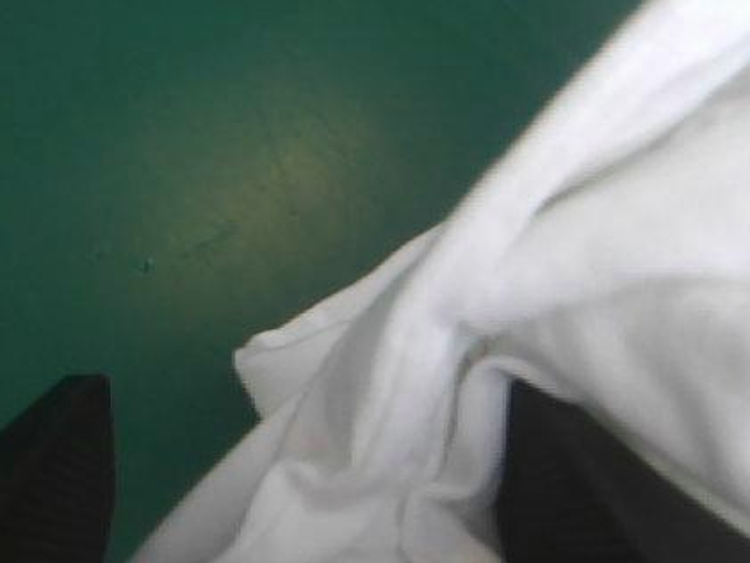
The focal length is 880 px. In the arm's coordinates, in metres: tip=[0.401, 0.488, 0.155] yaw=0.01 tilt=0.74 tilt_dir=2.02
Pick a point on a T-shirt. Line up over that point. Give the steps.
T-shirt: at (656, 218)
Going straight down, the gripper lands at: (307, 441)
Offset right in the image ≈ 0.047 m
Offset up in the image ≈ 0.027 m
Image right, in the arm's axes = (cos(yaw), sin(yaw)) = (cos(0.01), sin(0.01)) = (1.000, 0.010)
Image up, in the arm's axes = (-sin(yaw), cos(yaw)) = (-0.010, 1.000)
Move = offset right × image right + offset up × image up = 0.047 × (1.000, 0.010) + 0.027 × (-0.010, 1.000) = (0.047, 0.027) m
New position = tip + move = (0.401, 0.488) + (0.047, 0.027) = (0.448, 0.515) m
Distance to move = √(0.047² + 0.027²) = 0.054 m
Lined up before moving (within 0.02 m)? 0.054 ≥ 0.02, so no
